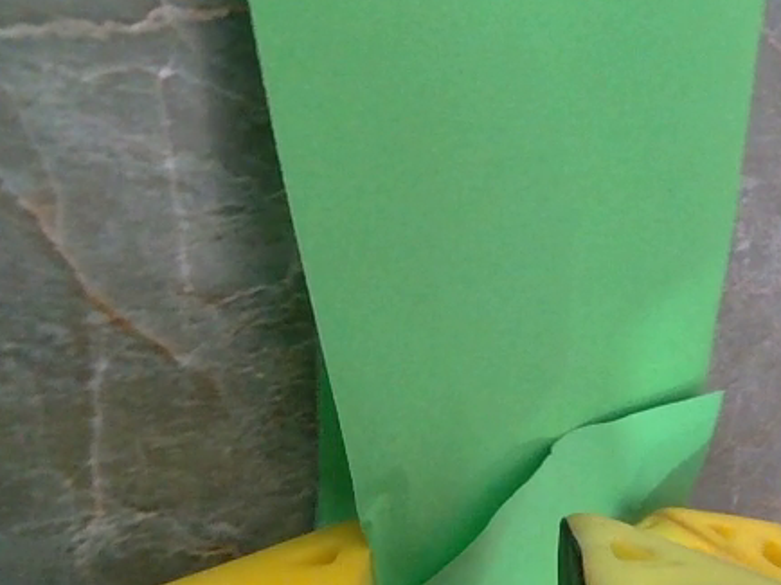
Operator: Work out how far left or right the narrower strip at (513, 164) is from the claw. I need it in cm. Use signs: + is right.
Robot: 0.5
Operator: Self-check: in my camera frame, up or down to aim at the narrower strip at (513, 164)?
Robot: up
Operator: How far does the TCP still need to travel forward to reach the level of the narrower strip at (513, 164) (cm)?
Robot: 3.1
